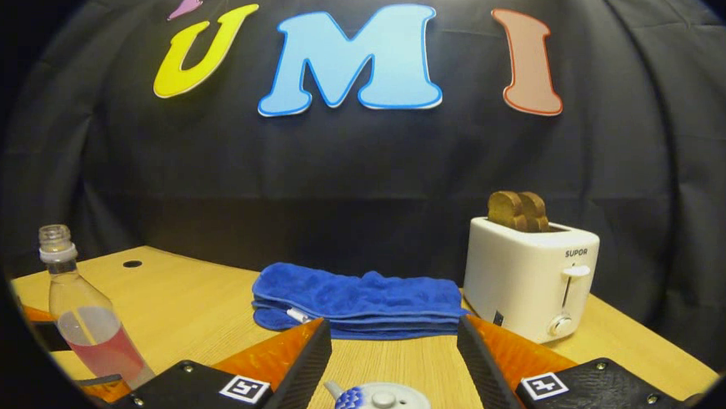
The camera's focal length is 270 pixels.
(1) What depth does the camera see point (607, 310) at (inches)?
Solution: Approx. 10.3in
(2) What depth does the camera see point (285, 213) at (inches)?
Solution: Approx. 19.6in
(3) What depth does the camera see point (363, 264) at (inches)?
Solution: Approx. 19.5in
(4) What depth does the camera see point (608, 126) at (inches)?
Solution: Approx. 14.9in
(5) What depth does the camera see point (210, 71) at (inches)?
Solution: Approx. 18.0in
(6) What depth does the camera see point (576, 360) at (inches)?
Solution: Approx. 7.1in
